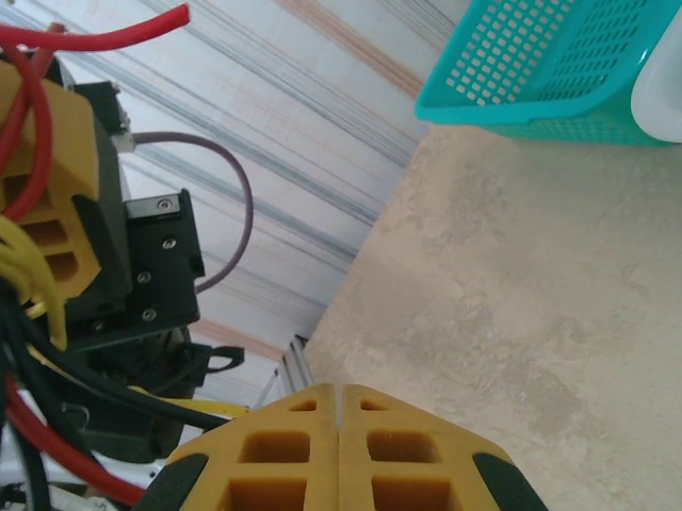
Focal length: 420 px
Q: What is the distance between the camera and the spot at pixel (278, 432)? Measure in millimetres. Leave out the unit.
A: 72
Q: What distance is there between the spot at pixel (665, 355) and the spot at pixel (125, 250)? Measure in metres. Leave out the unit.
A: 0.292
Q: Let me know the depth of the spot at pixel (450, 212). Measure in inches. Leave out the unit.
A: 19.8
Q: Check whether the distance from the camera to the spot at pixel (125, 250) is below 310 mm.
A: yes
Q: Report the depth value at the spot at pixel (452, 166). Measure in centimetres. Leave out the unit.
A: 54.3
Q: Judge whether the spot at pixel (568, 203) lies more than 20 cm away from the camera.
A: yes
